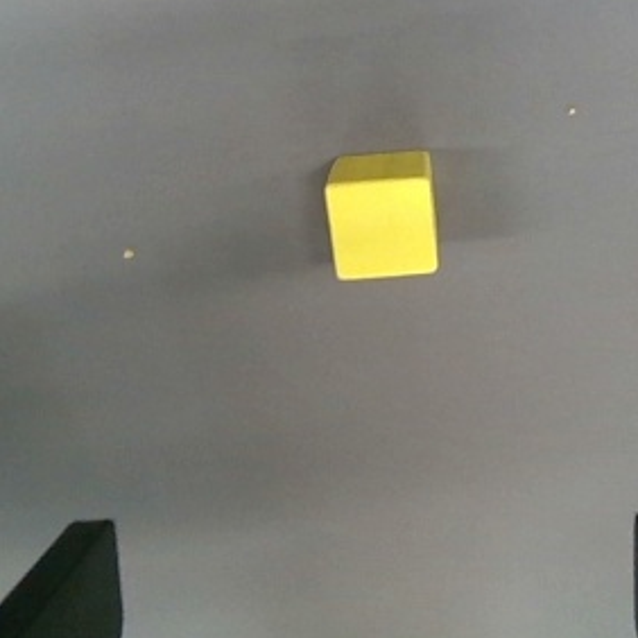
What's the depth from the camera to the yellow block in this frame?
Its depth is about 41cm.
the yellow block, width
roughly 5cm
